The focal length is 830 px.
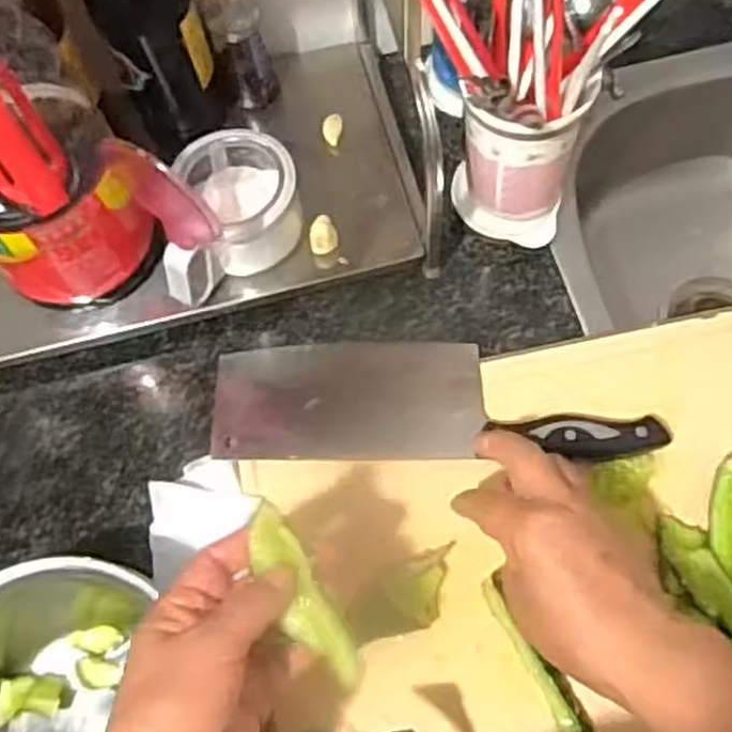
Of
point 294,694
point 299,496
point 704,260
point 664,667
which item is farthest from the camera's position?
point 704,260

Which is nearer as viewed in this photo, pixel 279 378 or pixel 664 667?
pixel 664 667

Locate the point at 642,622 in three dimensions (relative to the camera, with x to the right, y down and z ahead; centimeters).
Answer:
(12.9, 11.9, 39.4)

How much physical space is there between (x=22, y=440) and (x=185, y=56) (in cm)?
30.1

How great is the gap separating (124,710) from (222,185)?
1.183 ft

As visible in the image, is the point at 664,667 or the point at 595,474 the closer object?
the point at 664,667

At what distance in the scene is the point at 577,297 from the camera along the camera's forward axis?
0.632m

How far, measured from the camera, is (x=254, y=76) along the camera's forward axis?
0.640 metres

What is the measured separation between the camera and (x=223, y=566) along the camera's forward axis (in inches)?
17.24

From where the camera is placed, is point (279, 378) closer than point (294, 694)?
No

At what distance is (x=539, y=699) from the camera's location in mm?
522

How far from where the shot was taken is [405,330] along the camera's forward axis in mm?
635

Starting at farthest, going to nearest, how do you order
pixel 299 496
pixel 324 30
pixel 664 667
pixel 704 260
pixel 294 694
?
pixel 704 260, pixel 324 30, pixel 299 496, pixel 294 694, pixel 664 667

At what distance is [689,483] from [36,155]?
0.469 m

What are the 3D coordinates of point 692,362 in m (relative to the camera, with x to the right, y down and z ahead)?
(0.238, -0.003, 0.602)

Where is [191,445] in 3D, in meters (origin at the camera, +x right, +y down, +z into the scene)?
(-0.124, 0.055, 0.602)

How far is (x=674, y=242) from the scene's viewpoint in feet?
2.679

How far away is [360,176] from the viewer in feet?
2.419

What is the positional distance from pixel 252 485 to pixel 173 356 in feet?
0.397

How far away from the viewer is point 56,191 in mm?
487

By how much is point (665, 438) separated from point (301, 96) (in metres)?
0.415

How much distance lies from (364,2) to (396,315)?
25.7cm

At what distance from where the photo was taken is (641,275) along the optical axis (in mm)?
804
